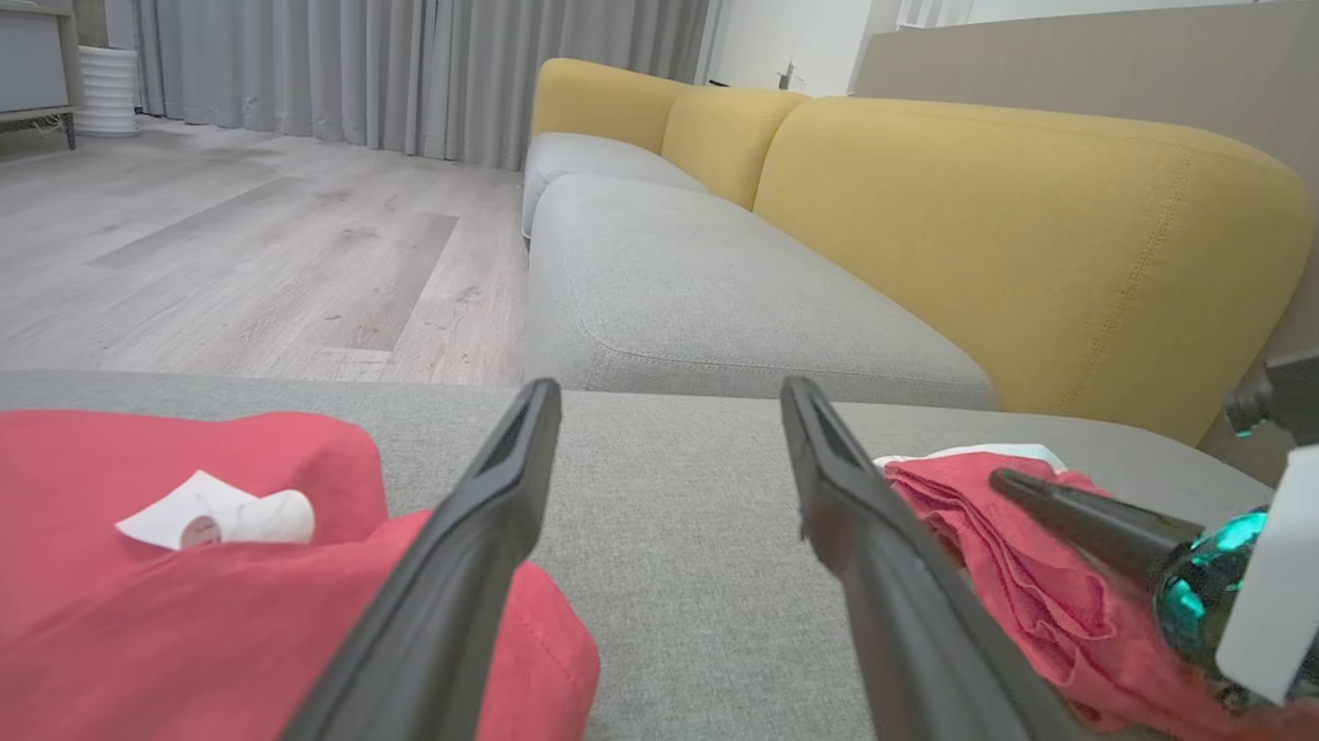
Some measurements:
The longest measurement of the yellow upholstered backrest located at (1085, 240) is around 43 inches.
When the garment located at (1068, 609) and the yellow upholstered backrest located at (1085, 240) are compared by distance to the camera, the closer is the garment.
